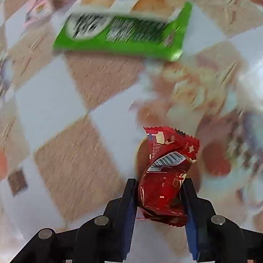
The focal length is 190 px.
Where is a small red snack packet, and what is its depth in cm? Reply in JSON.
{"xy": [166, 174], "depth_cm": 9.9}
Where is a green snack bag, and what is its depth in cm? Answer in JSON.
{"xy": [126, 35], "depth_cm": 12.1}
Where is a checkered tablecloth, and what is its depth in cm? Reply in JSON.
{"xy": [89, 174], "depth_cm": 12.0}
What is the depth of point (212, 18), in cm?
12.7
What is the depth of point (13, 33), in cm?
13.6
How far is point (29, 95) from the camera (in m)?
0.13
